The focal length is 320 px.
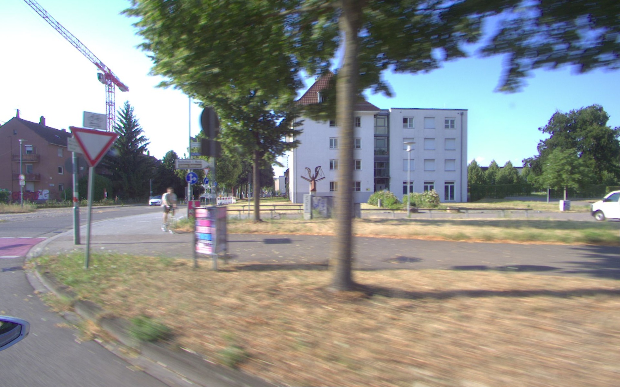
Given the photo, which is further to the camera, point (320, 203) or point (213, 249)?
point (320, 203)

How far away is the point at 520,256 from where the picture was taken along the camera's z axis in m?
7.06

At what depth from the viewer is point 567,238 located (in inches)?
339

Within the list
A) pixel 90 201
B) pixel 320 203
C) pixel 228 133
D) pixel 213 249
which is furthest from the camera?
pixel 90 201

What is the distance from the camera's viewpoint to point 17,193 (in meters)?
48.8

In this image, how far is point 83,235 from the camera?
11974 millimetres

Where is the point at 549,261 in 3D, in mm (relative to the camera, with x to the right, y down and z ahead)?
(4898, 1222, 6506)

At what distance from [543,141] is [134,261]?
7710cm

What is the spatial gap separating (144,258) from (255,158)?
30.3ft

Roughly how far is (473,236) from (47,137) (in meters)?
61.3

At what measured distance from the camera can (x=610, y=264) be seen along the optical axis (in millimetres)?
6198

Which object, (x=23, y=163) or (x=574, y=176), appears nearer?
(x=574, y=176)

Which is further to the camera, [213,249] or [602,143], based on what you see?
[602,143]

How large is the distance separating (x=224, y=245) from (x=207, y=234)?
462 millimetres

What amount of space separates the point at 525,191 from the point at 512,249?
51992mm

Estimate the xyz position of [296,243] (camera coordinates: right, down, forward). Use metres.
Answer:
(-0.41, 1.25, 9.47)

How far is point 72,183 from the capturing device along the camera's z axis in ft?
178

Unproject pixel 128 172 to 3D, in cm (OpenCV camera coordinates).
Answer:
(-3423, -491, 5974)

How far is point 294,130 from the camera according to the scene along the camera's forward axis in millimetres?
15428

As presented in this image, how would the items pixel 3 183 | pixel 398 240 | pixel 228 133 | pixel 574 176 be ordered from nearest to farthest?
pixel 398 240 < pixel 228 133 < pixel 574 176 < pixel 3 183

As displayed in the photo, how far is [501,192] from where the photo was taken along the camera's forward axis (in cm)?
4316

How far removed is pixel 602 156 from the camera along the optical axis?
62.1 metres

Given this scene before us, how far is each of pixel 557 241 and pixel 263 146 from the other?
11753 millimetres
